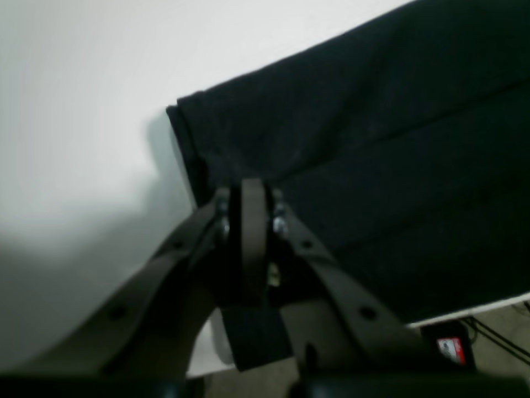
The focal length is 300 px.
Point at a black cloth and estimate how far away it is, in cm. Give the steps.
Location: (413, 127)
Endpoints: (370, 22), (446, 312)
Size in pixels = √((446 − 370)² + (312 − 22)²) = 300 px
Actual size ≈ 18.4 cm
Depth = focal length × actual size ÷ size in pixels = 300 × 18.4 ÷ 300 = 18.4 cm
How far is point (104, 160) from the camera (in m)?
0.217
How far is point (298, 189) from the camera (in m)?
0.189
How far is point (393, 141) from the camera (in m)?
0.187
